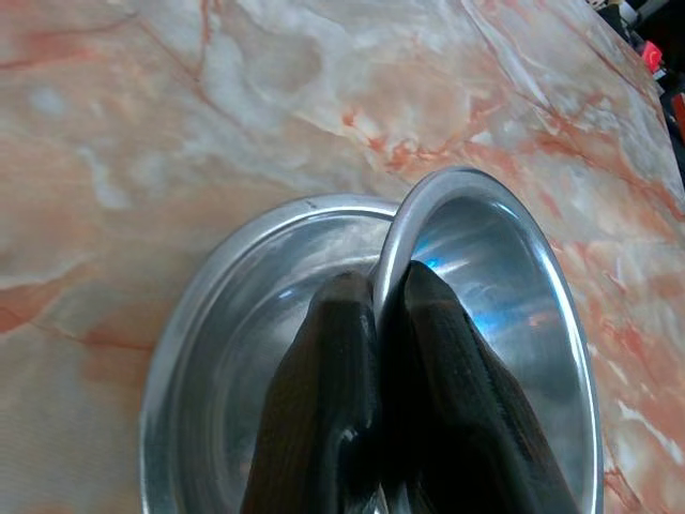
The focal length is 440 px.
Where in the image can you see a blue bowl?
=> This image doesn't seem to have a blue bowl in it.
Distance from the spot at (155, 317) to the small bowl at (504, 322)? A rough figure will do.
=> 134 millimetres
